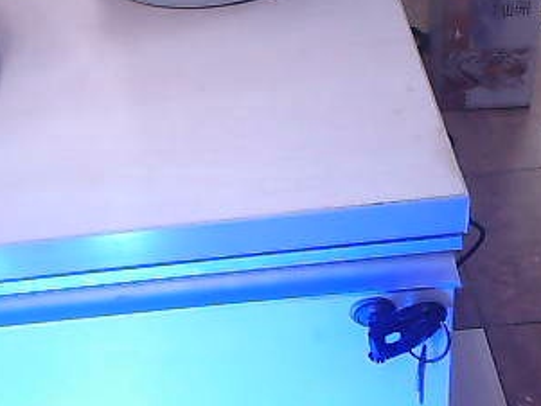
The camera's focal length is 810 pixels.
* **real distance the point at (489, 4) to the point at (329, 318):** 112 centimeters
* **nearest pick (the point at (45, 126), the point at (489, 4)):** The point at (45, 126)
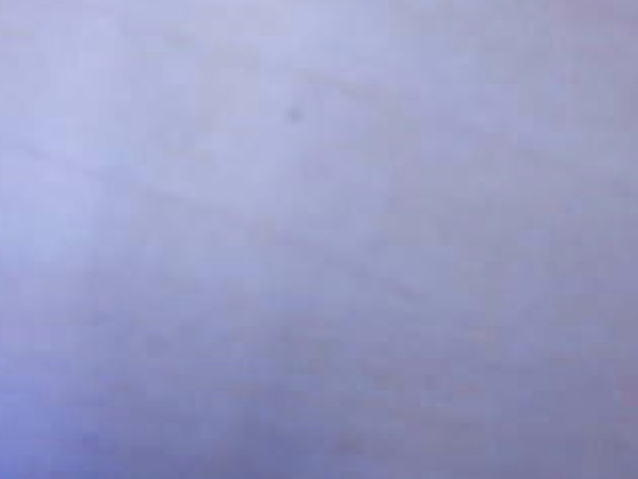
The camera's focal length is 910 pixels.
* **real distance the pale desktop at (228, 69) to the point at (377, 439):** 3 centimeters
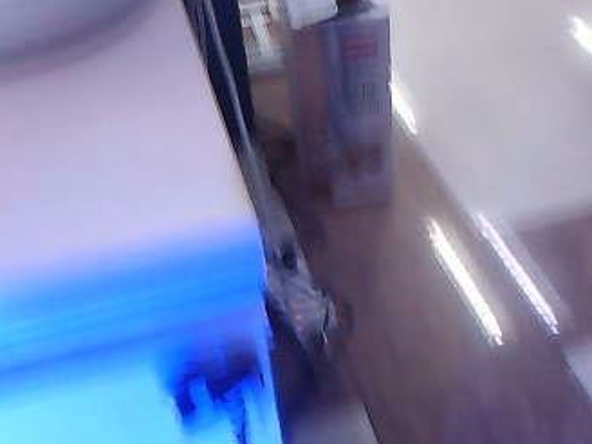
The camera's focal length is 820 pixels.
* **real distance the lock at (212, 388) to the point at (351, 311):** 99 centimeters
